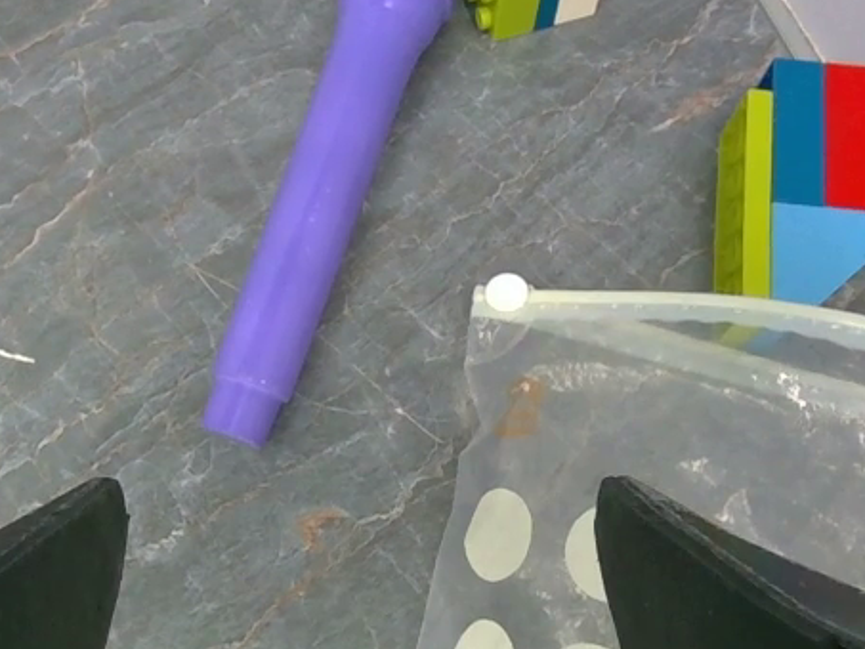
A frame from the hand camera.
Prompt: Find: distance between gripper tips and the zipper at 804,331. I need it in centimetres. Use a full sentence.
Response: The separation between the fingertips and the zipper at 804,331 measures 20.7 centimetres.

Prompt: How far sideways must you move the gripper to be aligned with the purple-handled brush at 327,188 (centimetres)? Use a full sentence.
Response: The side-to-side move that centers the gripper on the purple-handled brush at 327,188 is 1.4 centimetres to the left.

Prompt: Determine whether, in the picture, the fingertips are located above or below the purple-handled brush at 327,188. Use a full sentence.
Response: The fingertips appear below the purple-handled brush at 327,188 in the picture.

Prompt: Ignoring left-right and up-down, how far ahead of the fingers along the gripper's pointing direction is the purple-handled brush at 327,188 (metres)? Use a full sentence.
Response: The forward distance from the fingertips along the approach axis to the purple-handled brush at 327,188 is 0.178 metres.

